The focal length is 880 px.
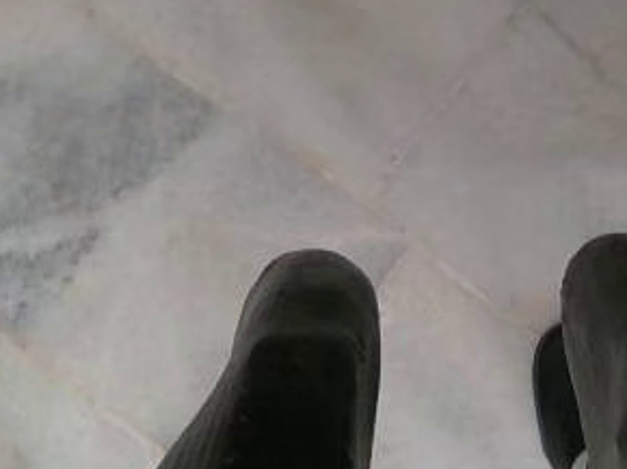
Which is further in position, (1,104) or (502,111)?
(1,104)

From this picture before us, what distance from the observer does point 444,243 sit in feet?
2.119

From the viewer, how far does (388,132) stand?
65.4 cm

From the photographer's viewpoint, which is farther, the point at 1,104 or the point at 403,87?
the point at 1,104

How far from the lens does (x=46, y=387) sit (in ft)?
2.346

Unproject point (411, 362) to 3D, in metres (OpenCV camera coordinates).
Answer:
(0.073, 0.095, 0.651)

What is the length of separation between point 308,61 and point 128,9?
146 millimetres

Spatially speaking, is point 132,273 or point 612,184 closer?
point 612,184

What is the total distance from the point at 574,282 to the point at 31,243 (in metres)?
0.663

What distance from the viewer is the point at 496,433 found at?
637 millimetres

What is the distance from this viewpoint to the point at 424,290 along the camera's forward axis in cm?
64.9

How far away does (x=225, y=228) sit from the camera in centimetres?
68.2

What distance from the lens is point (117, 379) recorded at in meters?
0.702

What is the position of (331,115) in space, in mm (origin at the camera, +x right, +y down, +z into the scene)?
(14, -88, 663)

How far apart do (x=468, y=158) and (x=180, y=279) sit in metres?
0.237

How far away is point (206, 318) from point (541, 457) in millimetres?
272

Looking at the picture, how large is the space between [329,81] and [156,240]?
0.180m

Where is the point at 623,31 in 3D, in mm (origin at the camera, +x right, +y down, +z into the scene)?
(223, -147, 619)

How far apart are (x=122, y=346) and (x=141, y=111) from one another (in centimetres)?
18.2

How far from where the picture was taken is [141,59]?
0.695m

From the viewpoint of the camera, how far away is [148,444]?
697 millimetres
